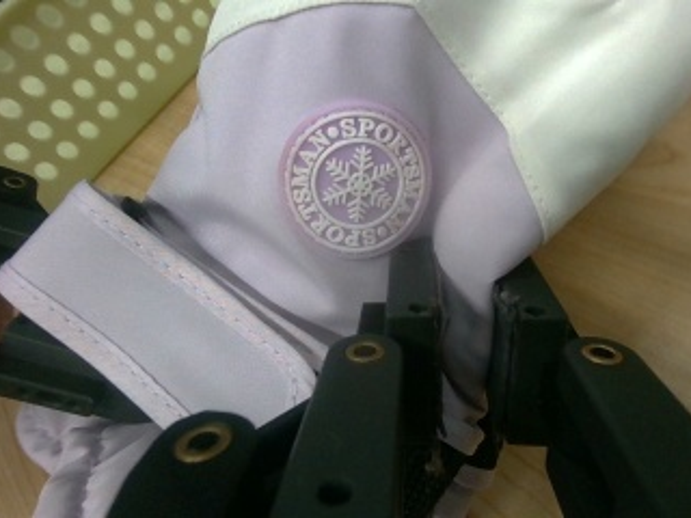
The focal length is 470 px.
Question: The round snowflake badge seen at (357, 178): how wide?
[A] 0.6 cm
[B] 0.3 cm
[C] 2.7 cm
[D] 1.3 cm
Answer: C

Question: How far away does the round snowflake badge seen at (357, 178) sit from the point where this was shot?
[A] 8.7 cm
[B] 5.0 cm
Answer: A

